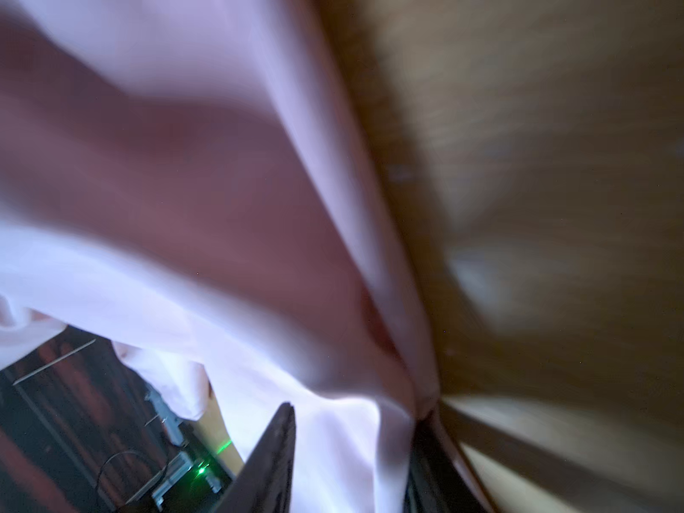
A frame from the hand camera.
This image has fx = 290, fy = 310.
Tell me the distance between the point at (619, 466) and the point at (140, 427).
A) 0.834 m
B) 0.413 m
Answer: A) 0.834 m
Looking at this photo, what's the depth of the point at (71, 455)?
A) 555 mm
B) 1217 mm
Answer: A) 555 mm
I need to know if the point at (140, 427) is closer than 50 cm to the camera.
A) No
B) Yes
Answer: A) No
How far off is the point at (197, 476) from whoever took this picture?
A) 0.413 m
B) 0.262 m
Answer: A) 0.413 m
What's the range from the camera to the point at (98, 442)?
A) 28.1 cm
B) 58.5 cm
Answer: B) 58.5 cm
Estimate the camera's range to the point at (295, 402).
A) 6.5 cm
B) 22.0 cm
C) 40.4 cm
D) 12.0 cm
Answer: D) 12.0 cm
